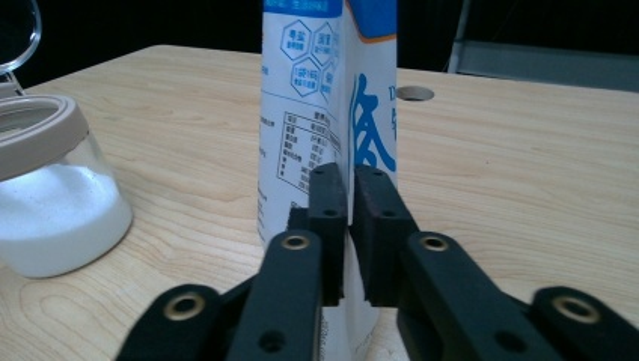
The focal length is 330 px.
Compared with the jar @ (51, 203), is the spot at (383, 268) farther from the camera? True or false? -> false
